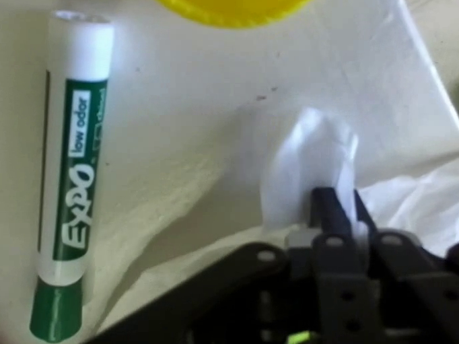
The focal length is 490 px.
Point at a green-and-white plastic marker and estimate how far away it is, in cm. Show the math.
Position in the image: (79, 32)
Opposite edges: (43, 175), (96, 179)
Size in the image = √((96 − 43)² + (179 − 175)²) = 53 px
Actual size ≈ 1.6 cm
Distance = focal length × actual size ÷ size in the image = 490 × 1.6 ÷ 53 = 14.8 cm
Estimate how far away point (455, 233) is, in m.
0.169
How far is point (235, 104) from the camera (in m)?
0.165
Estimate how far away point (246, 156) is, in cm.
17.3
